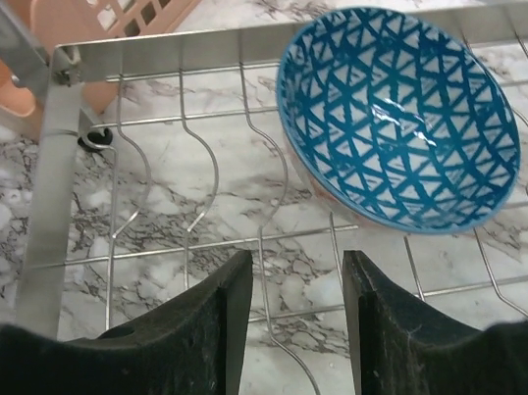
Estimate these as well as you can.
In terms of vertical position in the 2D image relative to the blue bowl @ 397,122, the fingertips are further down.
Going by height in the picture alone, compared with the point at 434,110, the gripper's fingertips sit lower.
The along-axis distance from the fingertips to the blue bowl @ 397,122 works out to 0.097 meters.
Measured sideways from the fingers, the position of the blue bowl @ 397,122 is 0.055 meters right.
